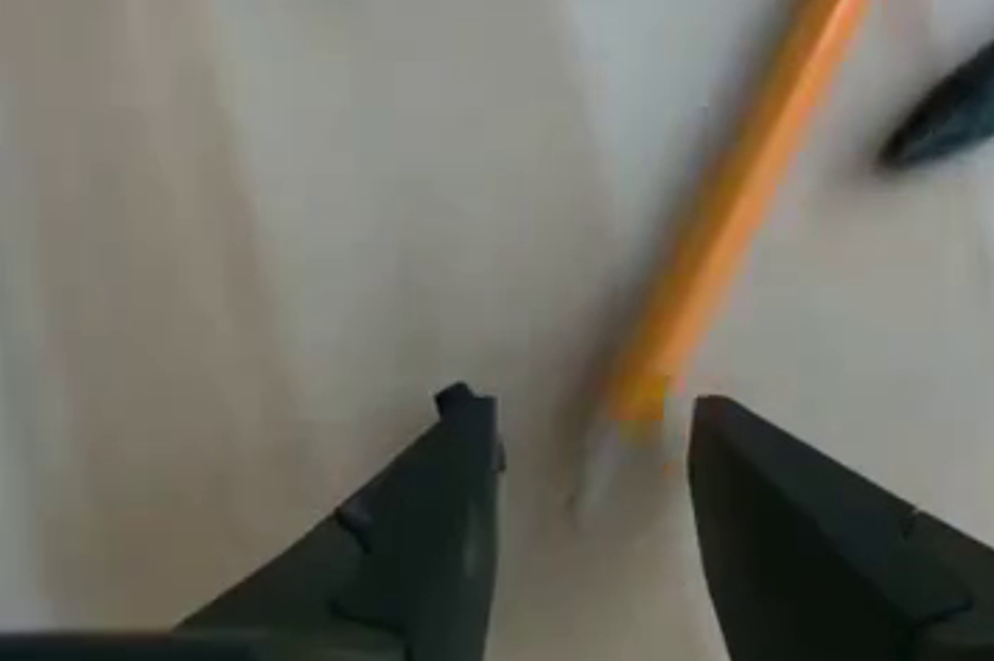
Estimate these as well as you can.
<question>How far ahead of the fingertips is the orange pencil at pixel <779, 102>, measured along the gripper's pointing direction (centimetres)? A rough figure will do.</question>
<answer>2 centimetres</answer>
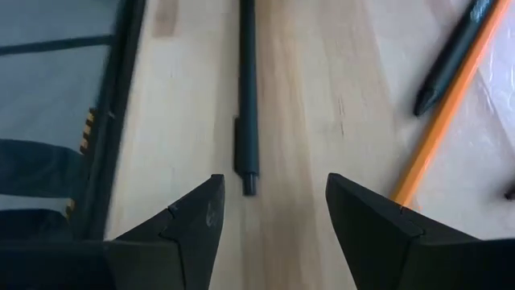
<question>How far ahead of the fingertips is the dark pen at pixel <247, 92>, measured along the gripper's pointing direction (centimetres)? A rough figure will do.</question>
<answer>4 centimetres</answer>
